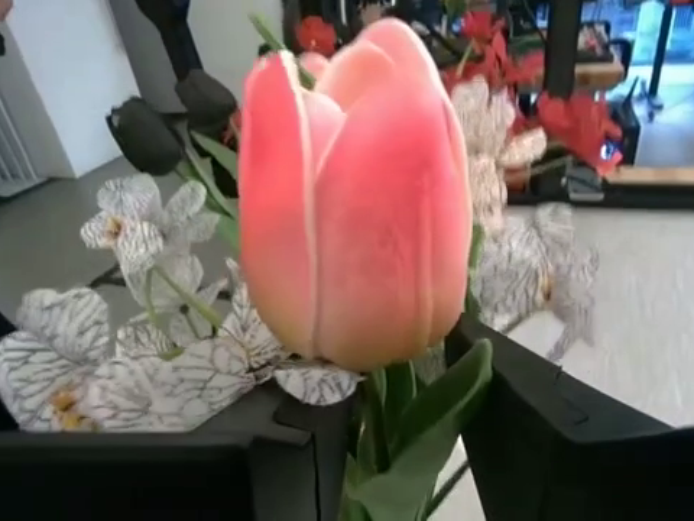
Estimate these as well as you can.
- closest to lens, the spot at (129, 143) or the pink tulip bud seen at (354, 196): pink tulip bud seen at (354, 196)
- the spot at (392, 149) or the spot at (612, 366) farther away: spot at (612, 366)
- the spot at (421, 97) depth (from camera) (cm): 7.6
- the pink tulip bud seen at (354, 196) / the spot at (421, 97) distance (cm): 2.0
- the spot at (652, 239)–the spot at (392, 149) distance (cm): 72.8
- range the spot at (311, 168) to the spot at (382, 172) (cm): 1.1
